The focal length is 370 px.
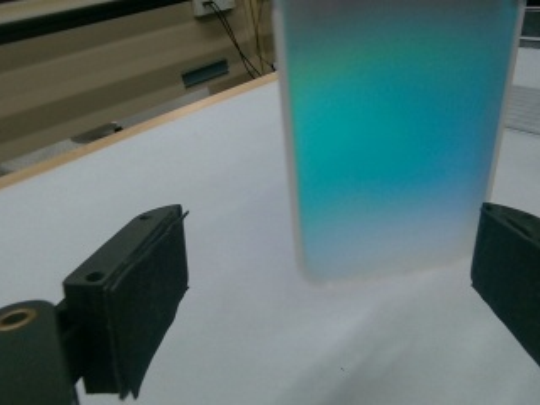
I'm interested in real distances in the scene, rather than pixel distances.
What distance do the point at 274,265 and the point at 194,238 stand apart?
0.212ft

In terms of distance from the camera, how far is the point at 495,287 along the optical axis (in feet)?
0.28

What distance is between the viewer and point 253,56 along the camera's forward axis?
1642 millimetres

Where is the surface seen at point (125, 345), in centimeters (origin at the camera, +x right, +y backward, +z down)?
(-2.7, -6.9, 2.6)

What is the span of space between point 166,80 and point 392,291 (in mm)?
1464

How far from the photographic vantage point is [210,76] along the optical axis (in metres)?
1.56

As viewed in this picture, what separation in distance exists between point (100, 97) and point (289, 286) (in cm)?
138.0

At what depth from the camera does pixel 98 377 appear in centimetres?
6.8

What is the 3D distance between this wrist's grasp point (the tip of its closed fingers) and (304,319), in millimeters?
84

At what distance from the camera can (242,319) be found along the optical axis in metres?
0.19

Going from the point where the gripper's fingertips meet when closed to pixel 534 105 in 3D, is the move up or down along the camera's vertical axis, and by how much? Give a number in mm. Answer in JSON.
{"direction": "up", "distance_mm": 83}

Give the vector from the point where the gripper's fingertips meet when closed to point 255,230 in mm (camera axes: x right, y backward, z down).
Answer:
(-25, -132, 11)

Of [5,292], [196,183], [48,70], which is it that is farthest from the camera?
[48,70]

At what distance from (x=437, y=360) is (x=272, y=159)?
21.2cm

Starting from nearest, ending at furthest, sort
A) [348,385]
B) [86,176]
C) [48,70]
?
[348,385]
[86,176]
[48,70]

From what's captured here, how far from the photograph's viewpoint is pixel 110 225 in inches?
11.12

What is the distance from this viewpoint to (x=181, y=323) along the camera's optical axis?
192 mm

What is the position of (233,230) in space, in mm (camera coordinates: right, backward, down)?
(-24, -249, 19)

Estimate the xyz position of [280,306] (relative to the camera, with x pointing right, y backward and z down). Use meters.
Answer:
(0.006, -0.189, 0.054)

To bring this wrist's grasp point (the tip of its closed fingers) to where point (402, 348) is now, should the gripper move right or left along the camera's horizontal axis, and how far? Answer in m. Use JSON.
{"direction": "right", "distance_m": 0.042}

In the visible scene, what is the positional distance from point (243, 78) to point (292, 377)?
1.63 meters

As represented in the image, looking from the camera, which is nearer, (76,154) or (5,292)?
(5,292)

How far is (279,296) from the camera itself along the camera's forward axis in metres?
0.20

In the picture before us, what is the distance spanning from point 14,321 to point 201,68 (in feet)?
5.22

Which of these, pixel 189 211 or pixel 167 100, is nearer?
pixel 189 211

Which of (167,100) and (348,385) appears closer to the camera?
(348,385)

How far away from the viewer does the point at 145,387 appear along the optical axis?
6.54 inches
